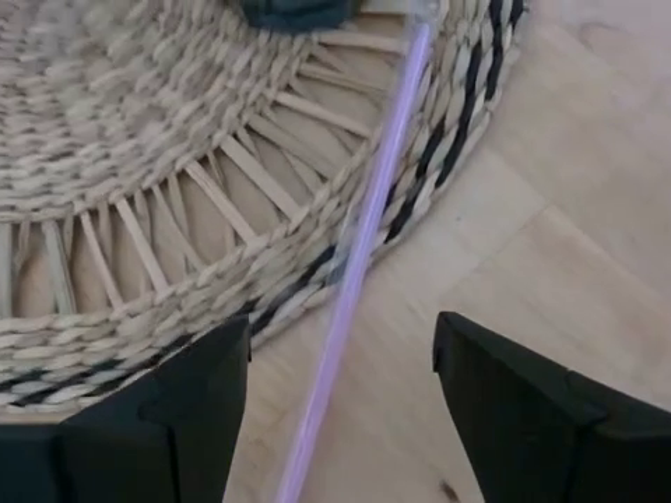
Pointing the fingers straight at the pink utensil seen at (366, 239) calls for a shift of 0.012 m right and 0.010 m up.
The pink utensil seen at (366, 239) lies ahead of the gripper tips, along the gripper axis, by 0.039 m.
